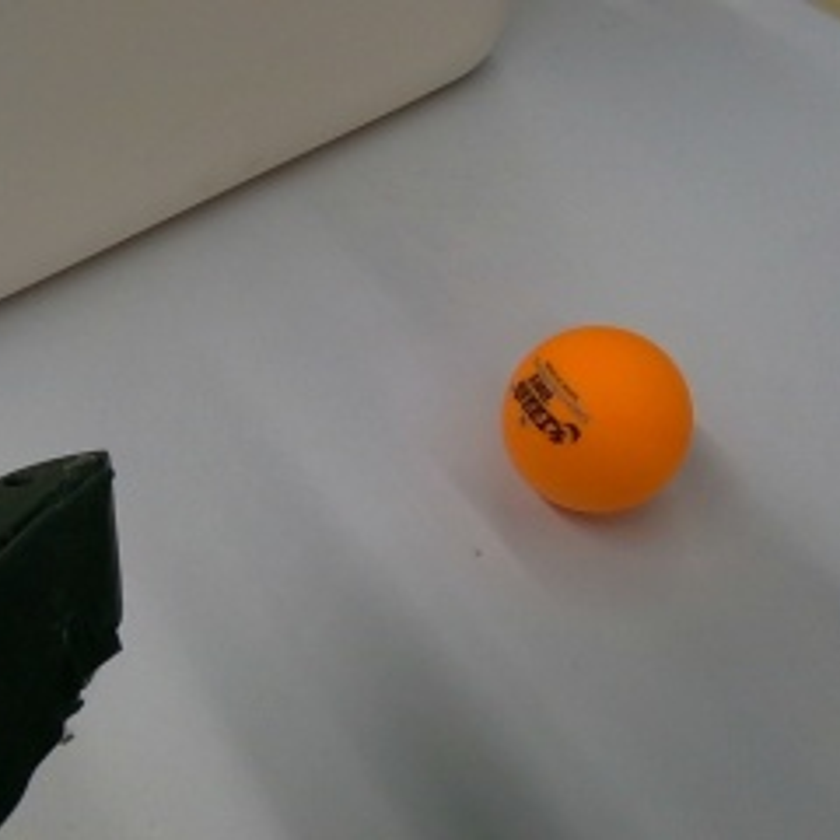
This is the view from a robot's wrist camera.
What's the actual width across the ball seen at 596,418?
Approximately 3.7 centimetres.

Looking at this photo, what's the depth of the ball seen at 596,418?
Roughly 14.8 centimetres from the viewpoint.

